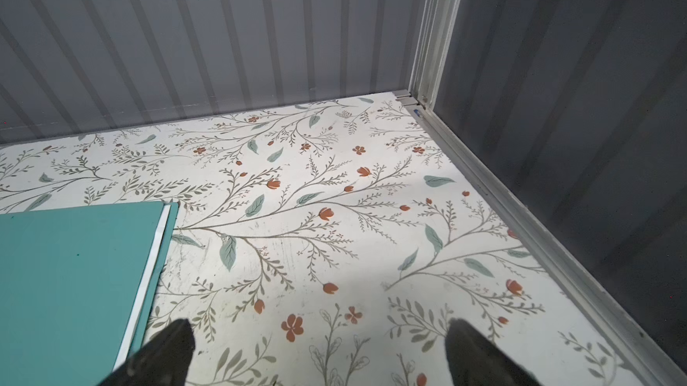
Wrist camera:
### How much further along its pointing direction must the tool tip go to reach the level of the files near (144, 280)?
10.5 centimetres or so.

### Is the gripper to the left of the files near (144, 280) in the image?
nope

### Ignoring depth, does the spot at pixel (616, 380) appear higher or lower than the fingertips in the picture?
In the picture, the spot at pixel (616, 380) appears lower than the fingertips.

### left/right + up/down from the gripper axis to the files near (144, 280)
The gripper should go 14.8 centimetres left and 8.2 centimetres down.

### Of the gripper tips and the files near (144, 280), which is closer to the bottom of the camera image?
The gripper tips are nearer the bottom of the camera image than the files near (144, 280).

